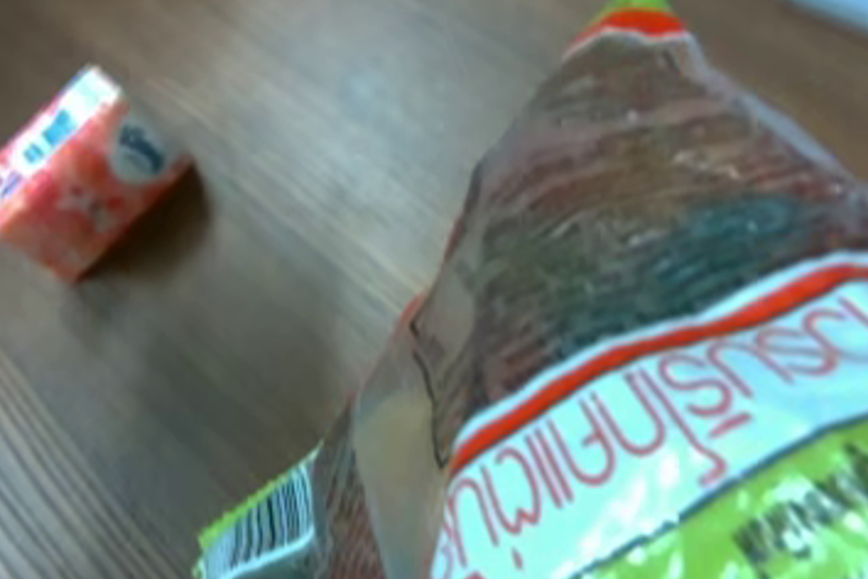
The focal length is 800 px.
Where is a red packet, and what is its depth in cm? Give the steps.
Location: (87, 165)
Endpoints: (8, 245), (140, 113)
Span in the image = sqrt((140 - 8)^2 + (245 - 113)^2) = 187 px
Physical span ≈ 7.0 cm
Distance from the camera = focal length * physical span / span in the image = 800 * 7.0 / 187 = 29.9 cm
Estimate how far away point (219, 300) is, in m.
0.318
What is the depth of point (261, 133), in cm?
33.4
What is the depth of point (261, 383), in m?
0.304
